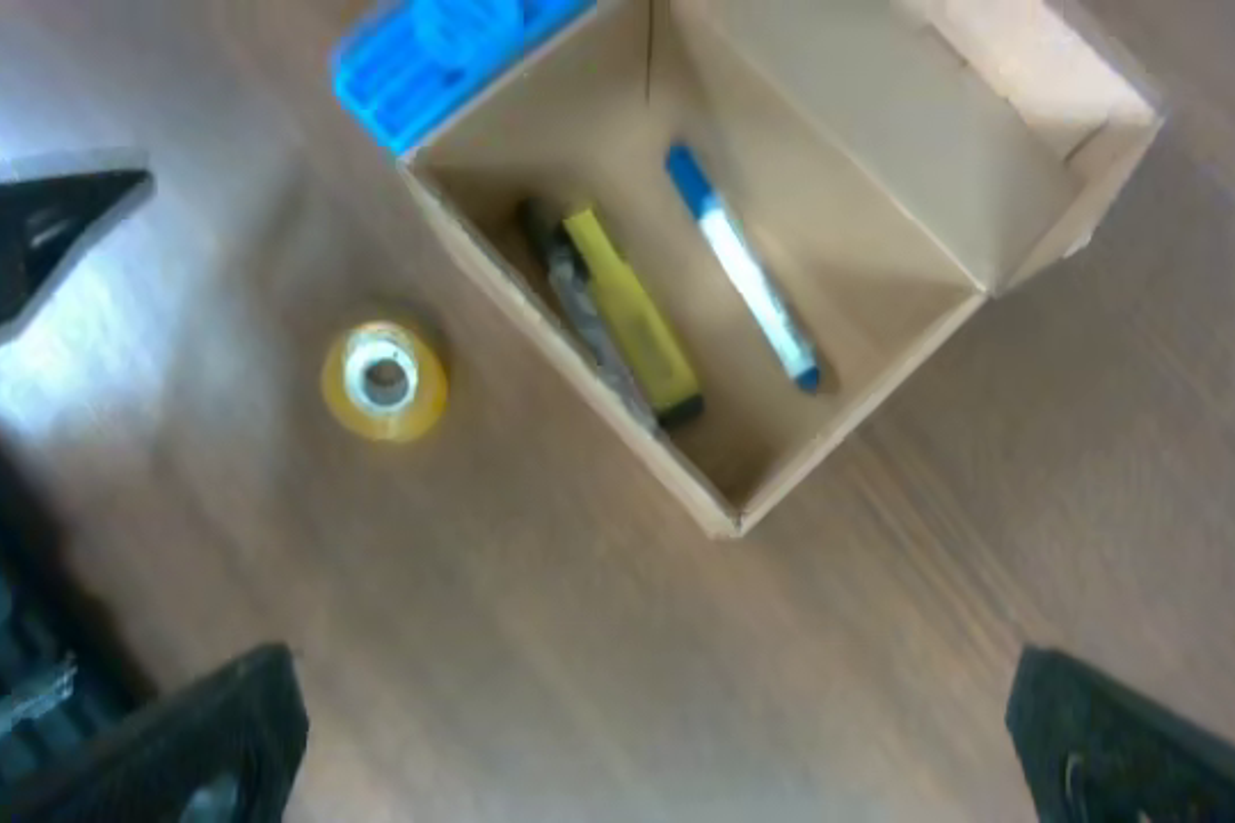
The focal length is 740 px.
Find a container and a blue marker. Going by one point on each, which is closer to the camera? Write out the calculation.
Container: pixel (854, 138), depth ≈ 29.5 cm
Blue marker: pixel (742, 270), depth ≈ 37.8 cm
Depths: 29.5 < 37.8
Closer: container
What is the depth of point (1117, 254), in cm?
39.8
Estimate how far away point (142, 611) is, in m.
0.347
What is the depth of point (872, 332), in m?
0.378
